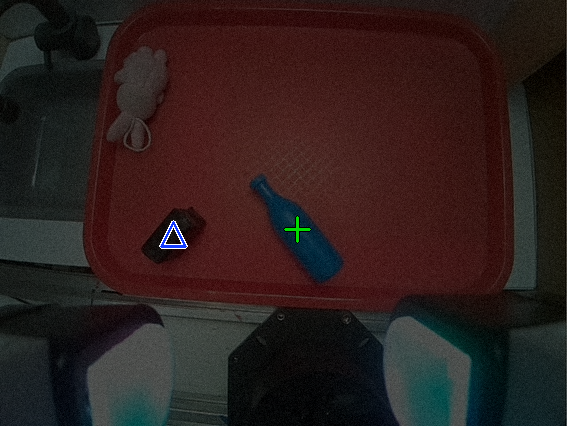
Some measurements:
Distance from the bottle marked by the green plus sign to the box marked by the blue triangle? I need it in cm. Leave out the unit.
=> 11.0
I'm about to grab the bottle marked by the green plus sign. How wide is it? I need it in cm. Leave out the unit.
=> 3.3
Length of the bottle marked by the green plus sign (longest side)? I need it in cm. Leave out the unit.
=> 11.8
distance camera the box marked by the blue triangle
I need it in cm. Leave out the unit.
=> 25.2
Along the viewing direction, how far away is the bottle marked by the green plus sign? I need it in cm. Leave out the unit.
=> 26.8
